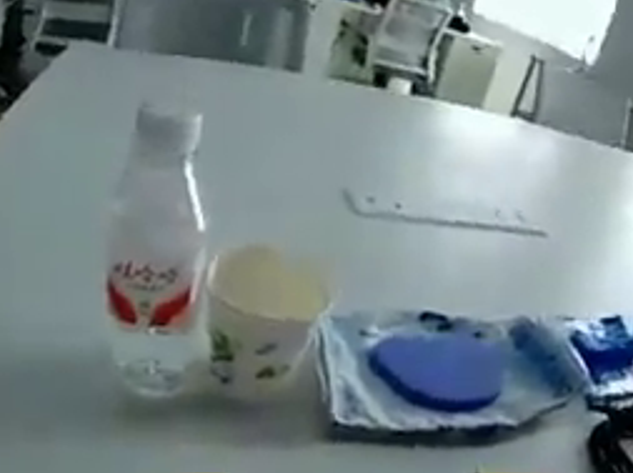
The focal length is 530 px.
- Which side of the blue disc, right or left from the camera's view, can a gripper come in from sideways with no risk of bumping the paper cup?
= right
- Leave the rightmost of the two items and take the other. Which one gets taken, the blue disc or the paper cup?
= the paper cup
